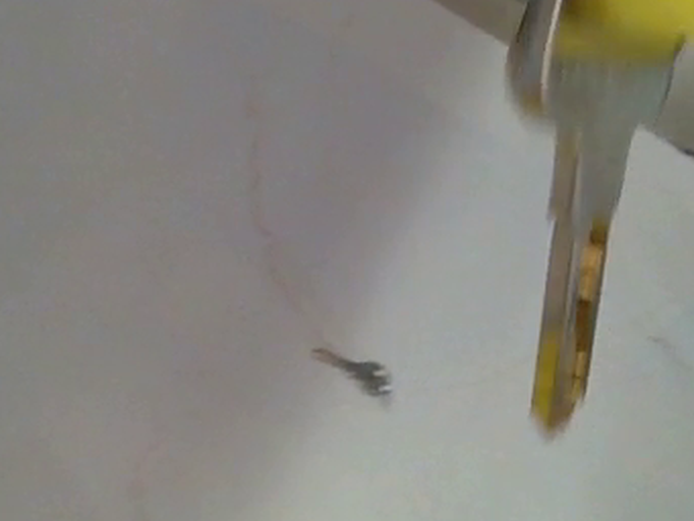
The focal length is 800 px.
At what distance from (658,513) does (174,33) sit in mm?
342

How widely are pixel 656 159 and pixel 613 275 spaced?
138 mm

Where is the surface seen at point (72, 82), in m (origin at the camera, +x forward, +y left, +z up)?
(0.386, 0.130, 0.084)

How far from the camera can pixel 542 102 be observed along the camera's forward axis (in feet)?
0.21

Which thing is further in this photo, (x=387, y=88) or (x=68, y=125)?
(x=387, y=88)

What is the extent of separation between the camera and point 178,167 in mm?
376

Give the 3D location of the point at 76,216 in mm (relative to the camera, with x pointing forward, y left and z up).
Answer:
(337, 113, 18)

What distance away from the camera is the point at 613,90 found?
6.8 centimetres

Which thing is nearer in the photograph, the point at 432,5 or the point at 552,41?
the point at 552,41

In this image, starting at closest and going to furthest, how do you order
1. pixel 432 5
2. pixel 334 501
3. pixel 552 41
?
pixel 552 41, pixel 334 501, pixel 432 5

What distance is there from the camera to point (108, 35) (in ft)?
1.36

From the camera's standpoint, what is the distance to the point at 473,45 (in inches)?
21.44

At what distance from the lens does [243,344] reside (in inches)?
12.93

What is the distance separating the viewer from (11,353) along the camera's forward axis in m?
0.29

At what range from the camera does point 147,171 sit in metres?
0.37

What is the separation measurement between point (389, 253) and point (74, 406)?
0.17m

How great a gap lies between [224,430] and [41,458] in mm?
66

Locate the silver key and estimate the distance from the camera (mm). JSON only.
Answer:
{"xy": [576, 245], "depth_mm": 73}
